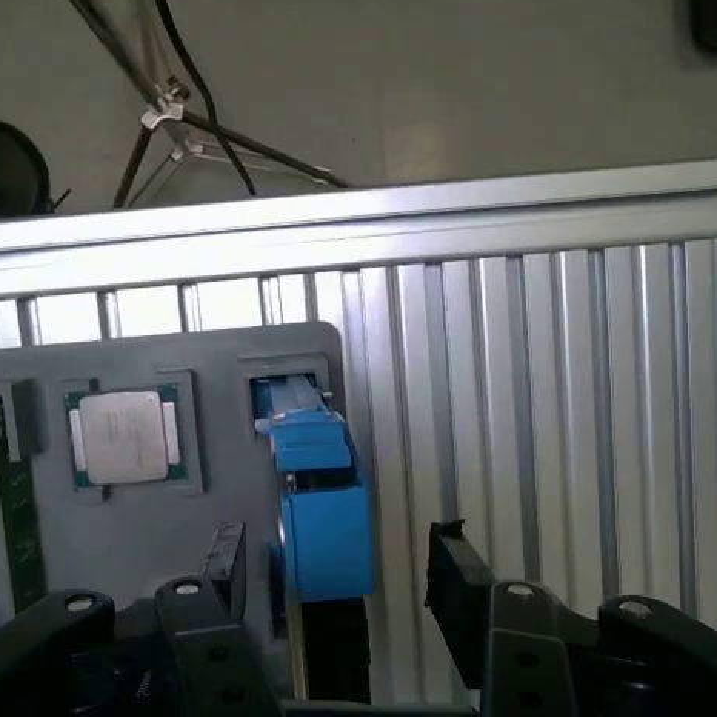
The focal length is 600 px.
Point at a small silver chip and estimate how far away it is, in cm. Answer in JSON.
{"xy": [123, 436], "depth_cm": 27.5}
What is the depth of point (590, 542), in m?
0.302
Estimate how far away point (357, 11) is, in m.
1.056
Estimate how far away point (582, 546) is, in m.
0.303
